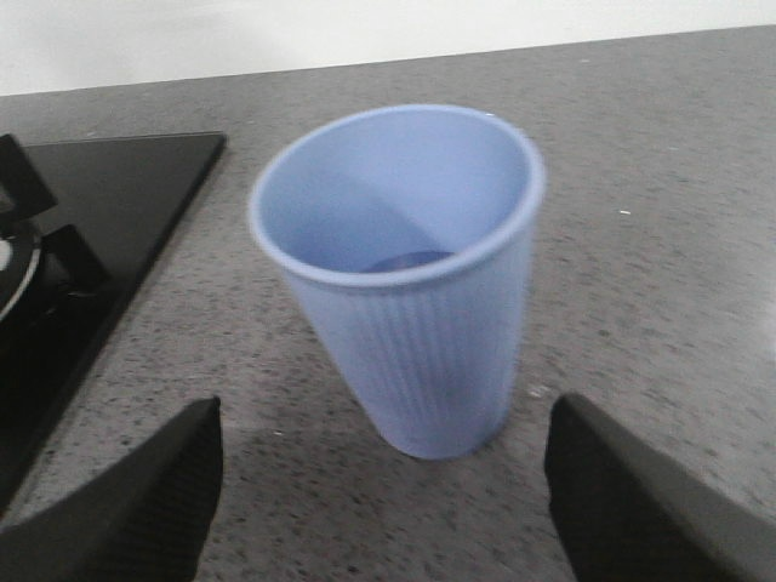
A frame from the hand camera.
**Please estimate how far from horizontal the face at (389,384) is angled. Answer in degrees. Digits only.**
84

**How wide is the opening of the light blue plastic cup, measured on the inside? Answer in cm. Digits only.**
7.7

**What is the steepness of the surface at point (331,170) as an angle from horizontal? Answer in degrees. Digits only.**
77

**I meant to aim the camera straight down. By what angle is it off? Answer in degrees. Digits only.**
45

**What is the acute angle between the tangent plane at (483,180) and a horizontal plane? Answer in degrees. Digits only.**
82

